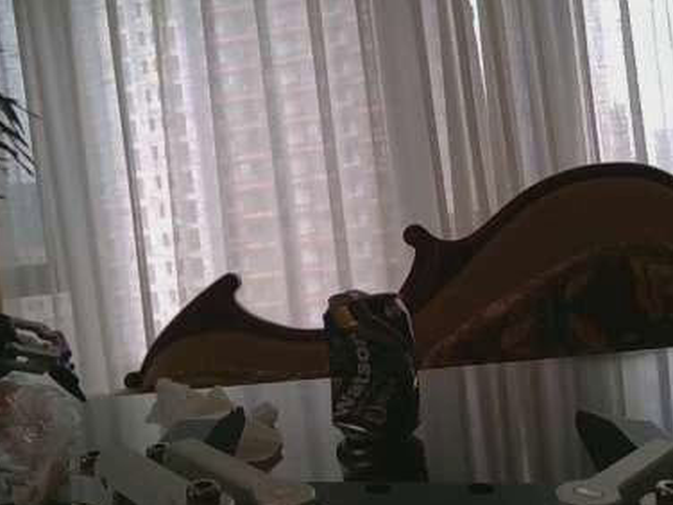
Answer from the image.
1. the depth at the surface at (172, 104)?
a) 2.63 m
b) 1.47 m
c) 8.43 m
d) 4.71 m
a
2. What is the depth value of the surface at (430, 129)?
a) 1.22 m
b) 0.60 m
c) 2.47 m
c
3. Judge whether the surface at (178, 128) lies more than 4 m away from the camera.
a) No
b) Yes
a
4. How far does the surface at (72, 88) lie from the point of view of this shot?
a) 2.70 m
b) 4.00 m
a
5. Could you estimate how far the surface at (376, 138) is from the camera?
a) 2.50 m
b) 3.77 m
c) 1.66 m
a
